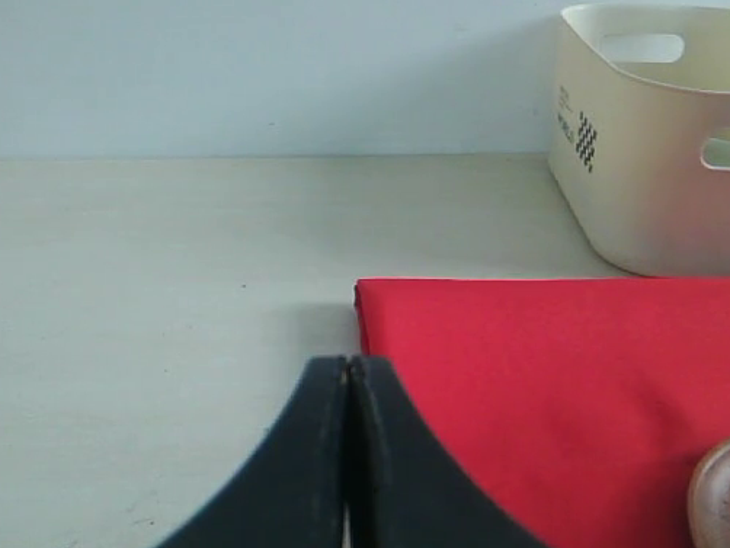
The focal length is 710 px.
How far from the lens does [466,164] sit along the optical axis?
67.2 centimetres

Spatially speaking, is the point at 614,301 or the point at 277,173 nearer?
the point at 614,301

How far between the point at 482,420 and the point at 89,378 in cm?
22.2

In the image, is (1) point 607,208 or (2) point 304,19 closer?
(1) point 607,208

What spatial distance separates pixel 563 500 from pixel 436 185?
0.34 m

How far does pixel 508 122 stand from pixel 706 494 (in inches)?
16.26

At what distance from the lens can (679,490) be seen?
1.141 feet

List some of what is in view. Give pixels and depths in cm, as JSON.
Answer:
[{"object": "bare pale table", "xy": [103, 279], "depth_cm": 49.8}]

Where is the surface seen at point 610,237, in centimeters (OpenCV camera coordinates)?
(17.5, -2.7, 51.9)

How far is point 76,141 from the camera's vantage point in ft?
2.13

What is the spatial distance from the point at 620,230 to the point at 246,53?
1.122 ft

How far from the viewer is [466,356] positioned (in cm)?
42.0

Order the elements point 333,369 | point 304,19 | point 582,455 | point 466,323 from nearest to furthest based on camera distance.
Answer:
point 333,369 < point 582,455 < point 466,323 < point 304,19

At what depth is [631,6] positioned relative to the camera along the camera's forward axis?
605 mm

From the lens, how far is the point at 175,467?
362mm

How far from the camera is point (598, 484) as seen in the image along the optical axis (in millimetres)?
349

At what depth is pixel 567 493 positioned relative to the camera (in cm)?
34.5

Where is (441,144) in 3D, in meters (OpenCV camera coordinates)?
(0.073, -0.124, 0.679)
